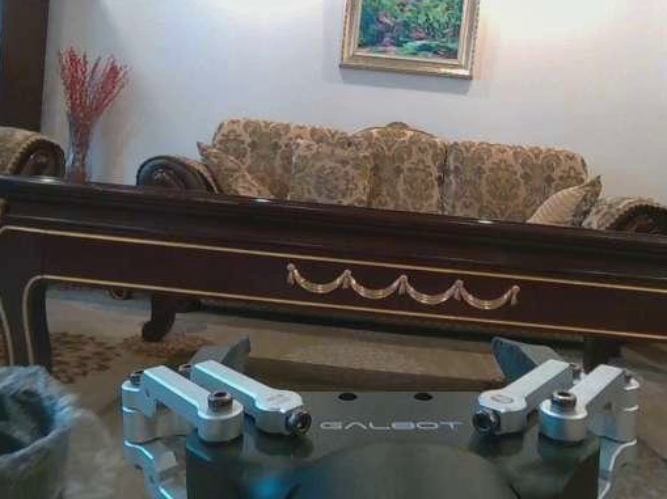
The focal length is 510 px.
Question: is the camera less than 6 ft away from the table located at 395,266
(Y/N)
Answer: Y

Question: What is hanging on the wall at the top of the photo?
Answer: A framed painting

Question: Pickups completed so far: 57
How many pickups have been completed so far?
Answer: 57 pickups

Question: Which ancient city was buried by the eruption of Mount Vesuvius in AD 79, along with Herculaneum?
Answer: Pompeii

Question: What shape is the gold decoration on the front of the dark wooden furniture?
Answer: It is a row of drooping curves, like hanging swags.

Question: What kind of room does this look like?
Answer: A living room

